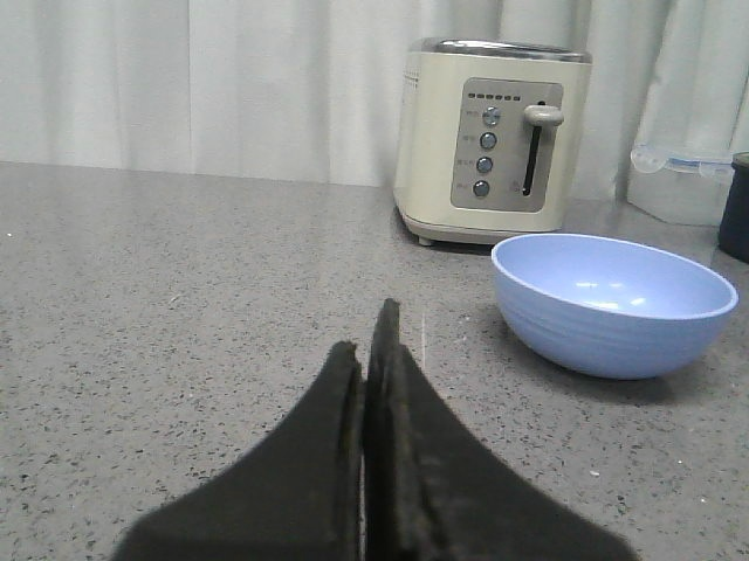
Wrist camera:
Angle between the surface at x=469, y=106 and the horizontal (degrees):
89°
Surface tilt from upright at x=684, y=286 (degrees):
26°
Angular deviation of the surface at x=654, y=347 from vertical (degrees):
14°
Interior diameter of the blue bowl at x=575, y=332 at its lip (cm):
12.8 cm
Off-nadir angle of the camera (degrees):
68°
